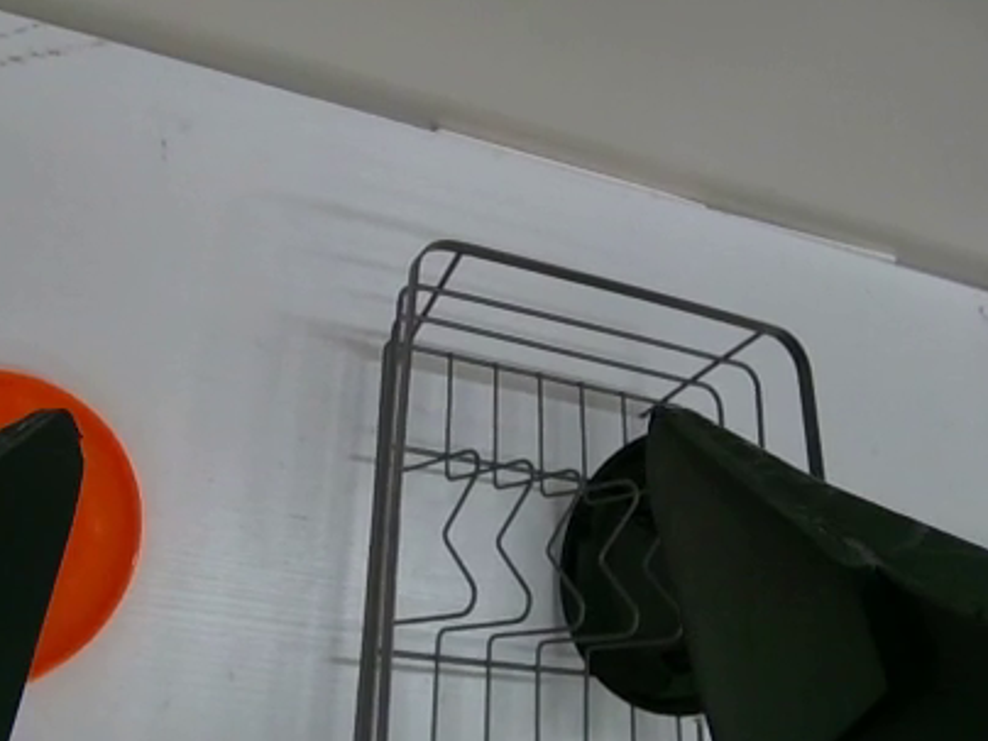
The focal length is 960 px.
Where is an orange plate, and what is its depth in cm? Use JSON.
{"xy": [106, 517], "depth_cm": 47.7}
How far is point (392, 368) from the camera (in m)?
0.556
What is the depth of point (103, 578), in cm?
46.6
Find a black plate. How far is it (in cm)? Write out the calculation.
Position in the image: (607, 568)
Opposite edges: (594, 475), (641, 707)
Size in the image = √((641 - 594)² + (707 - 475)²) = 237 px
Real size ≈ 13.2 cm
Distance = focal length · real size / size in the image = 960 · 13.2 / 237 = 53.5 cm
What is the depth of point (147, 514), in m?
0.488
